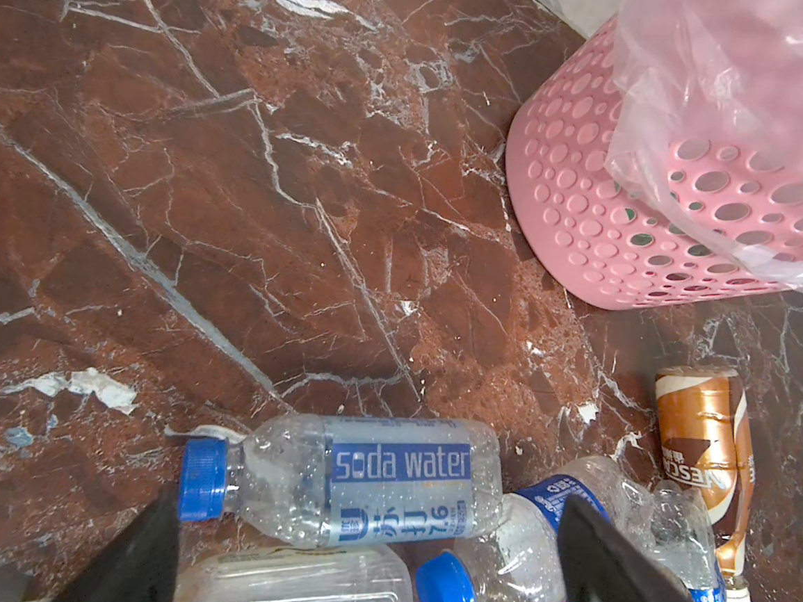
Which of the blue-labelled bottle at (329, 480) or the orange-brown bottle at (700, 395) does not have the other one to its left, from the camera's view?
The blue-labelled bottle.
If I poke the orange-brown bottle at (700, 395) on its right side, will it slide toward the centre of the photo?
Yes.
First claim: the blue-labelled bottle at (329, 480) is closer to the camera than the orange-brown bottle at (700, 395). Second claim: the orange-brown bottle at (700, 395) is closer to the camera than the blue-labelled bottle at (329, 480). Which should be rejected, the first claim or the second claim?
The second claim.
